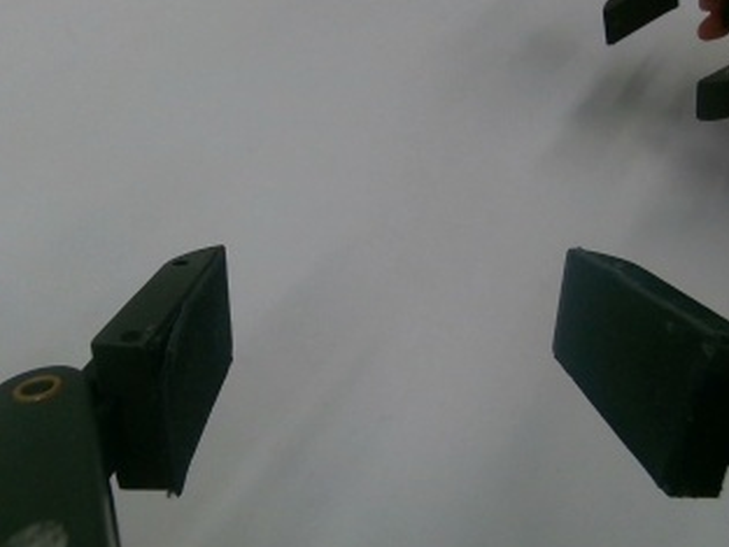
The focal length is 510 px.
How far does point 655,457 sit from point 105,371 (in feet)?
0.270

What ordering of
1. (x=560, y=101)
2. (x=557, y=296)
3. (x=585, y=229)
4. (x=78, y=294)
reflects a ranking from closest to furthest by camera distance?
(x=78, y=294), (x=557, y=296), (x=585, y=229), (x=560, y=101)

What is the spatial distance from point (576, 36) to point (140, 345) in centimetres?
37.5

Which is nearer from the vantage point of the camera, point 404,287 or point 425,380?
point 425,380

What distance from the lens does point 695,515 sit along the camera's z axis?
0.183 meters

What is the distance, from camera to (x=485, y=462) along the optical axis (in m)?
0.178

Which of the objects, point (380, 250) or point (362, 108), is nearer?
point (380, 250)

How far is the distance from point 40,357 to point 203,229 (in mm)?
76

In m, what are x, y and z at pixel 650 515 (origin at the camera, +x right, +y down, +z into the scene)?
(0.100, 0.085, 0.180)

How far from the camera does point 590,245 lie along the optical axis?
0.246 meters

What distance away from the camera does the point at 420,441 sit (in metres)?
0.177

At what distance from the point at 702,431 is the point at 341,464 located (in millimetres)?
117

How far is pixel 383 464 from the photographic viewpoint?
0.560ft

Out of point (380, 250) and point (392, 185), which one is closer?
point (380, 250)

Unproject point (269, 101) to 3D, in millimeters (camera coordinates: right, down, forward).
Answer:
(-49, -88, 255)

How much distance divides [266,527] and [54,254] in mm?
127

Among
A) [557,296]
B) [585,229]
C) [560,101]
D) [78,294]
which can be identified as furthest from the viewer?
[560,101]

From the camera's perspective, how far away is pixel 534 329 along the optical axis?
213 mm

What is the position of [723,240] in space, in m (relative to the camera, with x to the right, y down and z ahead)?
(0.184, -0.017, 0.266)

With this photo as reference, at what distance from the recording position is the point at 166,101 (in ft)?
0.789

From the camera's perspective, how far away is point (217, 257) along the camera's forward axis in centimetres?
9.5

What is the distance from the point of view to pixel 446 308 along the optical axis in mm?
210

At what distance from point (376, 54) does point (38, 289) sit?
21.8cm
